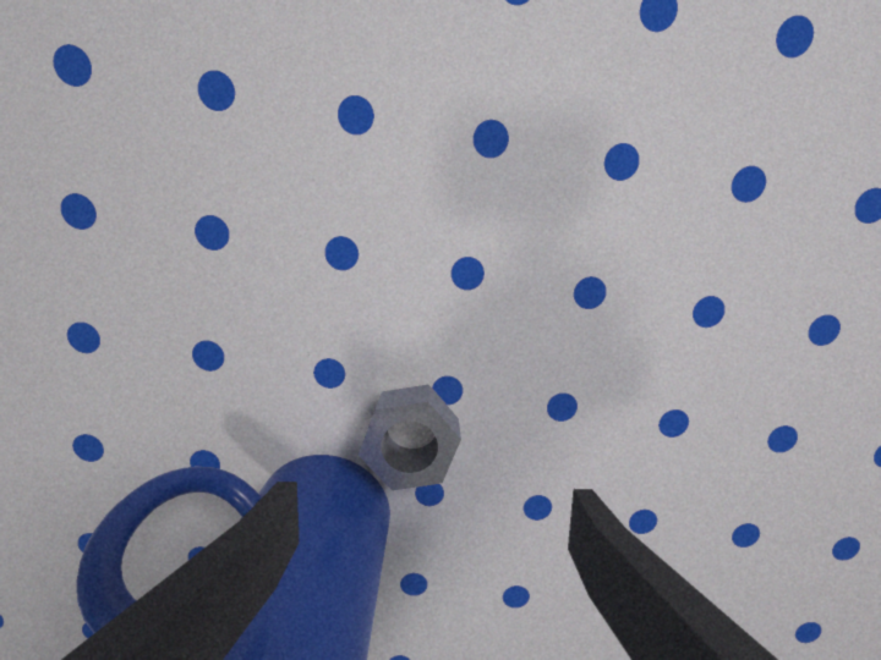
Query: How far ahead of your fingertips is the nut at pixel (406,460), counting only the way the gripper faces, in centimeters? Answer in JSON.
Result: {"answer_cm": 6.4}
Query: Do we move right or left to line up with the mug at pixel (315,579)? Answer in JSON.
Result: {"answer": "left"}
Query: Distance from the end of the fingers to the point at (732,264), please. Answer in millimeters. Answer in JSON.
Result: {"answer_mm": 164}
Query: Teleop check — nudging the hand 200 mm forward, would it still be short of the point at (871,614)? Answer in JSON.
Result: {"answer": false}
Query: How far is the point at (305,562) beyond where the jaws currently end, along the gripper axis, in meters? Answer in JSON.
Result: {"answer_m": 0.012}
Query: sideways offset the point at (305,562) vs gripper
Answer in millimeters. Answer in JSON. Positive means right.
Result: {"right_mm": -43}
